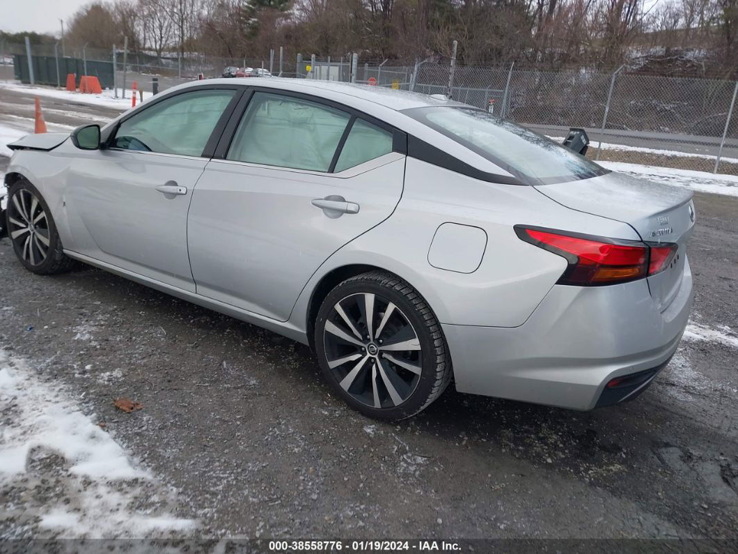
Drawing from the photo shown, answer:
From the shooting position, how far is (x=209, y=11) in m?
55.2

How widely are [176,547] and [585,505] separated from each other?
156 centimetres

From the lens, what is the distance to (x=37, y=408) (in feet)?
8.87

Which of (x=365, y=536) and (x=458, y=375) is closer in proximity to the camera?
(x=365, y=536)

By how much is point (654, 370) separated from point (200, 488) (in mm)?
1943

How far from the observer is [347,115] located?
2977 mm

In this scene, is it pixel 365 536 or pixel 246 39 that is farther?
pixel 246 39

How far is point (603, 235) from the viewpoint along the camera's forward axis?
2269 mm

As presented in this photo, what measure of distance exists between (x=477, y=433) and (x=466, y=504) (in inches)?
21.2

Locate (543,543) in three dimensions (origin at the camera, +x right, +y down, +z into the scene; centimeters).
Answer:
(64, 97, 213)

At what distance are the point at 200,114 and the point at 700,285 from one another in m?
4.38

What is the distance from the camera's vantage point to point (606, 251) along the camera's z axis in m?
2.25

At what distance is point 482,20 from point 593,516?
32125 millimetres

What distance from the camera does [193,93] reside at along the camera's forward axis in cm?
355

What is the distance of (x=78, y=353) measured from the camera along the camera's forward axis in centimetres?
325

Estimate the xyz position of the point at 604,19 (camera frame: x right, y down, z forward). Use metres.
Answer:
(10.66, -11.62, 26.50)

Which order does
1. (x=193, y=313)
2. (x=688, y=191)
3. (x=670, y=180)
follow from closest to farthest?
(x=688, y=191) < (x=193, y=313) < (x=670, y=180)

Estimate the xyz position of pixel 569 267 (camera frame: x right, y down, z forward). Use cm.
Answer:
(78, -4, 227)

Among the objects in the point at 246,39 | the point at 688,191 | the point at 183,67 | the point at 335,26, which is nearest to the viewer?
the point at 688,191

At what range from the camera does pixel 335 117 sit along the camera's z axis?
301 centimetres

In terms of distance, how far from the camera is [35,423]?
2.59 metres

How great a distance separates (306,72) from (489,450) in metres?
25.0
